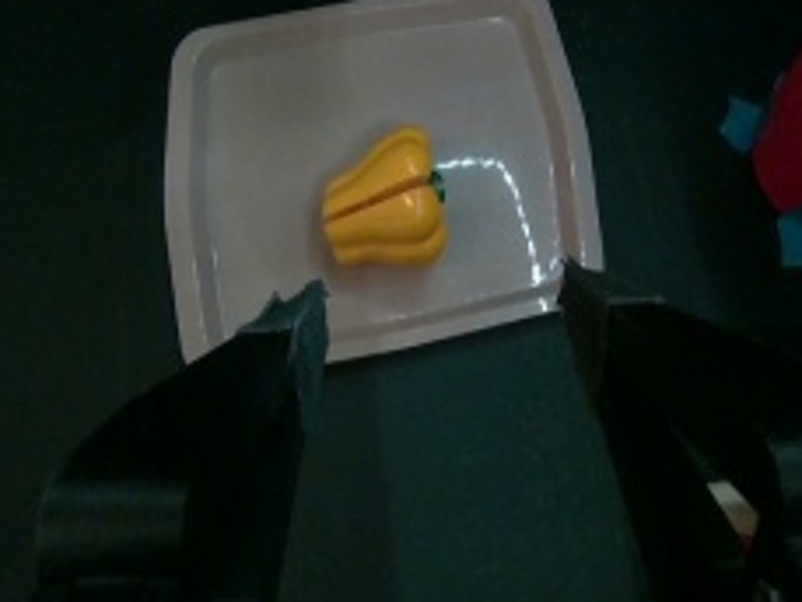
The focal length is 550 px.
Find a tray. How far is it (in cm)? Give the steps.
Position in the image: (264, 110)
Endpoints: (165, 207), (588, 146)
Size in pixels = √((588 - 165)² + (207 - 146)²) = 427 px
Real size ≈ 22.8 cm
Depth = focal length × real size / size in pixels = 550 × 22.8 / 427 = 29.4 cm
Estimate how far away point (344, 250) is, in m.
0.27
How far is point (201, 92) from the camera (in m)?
0.30
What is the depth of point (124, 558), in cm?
6.9
